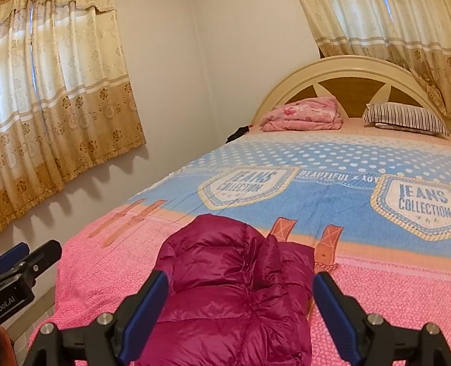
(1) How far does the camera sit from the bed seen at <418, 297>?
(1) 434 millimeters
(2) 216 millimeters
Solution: (2) 216 millimeters
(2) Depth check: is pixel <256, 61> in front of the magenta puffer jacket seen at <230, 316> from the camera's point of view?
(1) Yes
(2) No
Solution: (2) No
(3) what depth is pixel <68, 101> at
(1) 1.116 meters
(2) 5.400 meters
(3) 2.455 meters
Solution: (1) 1.116 meters
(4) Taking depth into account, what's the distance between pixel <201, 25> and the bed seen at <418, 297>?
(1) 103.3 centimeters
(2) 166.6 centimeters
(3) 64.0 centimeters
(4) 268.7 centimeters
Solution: (4) 268.7 centimeters
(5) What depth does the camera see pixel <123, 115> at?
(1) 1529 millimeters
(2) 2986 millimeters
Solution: (1) 1529 millimeters
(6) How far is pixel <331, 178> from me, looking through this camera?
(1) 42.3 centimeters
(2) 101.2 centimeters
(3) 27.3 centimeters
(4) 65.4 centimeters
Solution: (4) 65.4 centimeters
